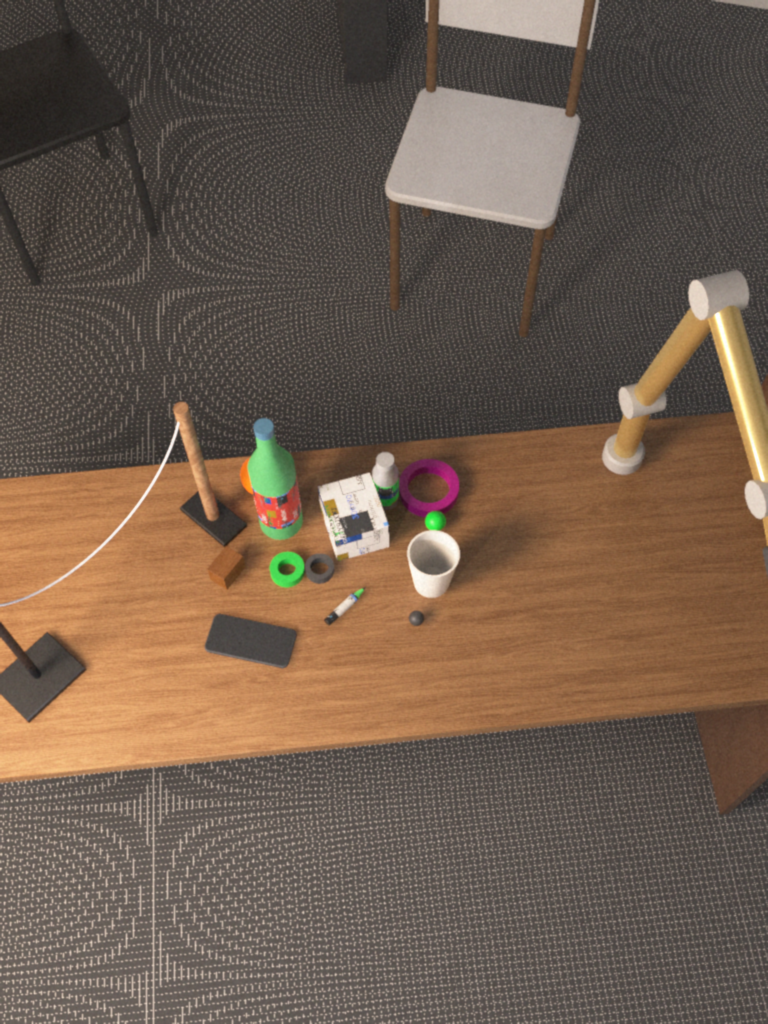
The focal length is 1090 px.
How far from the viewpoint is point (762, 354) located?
3071mm

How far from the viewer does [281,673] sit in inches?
70.58

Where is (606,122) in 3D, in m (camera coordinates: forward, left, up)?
(3.529, -0.720, 1.260)

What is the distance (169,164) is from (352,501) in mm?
2026

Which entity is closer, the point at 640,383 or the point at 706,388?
the point at 640,383

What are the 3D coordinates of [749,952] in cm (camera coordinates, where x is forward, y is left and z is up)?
(230.8, -77.3, -93.2)

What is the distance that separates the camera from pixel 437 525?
1892 mm

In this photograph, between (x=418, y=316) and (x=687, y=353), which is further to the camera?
(x=418, y=316)

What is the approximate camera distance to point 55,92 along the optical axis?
294.8 cm

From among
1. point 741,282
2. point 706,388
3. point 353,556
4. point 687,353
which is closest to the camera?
point 741,282

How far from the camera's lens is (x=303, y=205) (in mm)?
3363

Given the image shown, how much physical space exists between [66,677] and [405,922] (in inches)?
39.62

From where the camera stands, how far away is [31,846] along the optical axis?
7.964 feet

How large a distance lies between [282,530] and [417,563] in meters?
0.241

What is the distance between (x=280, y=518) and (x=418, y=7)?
266.8 centimetres

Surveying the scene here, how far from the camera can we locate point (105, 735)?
5.722 feet

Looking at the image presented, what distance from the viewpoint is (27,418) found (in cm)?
298.6
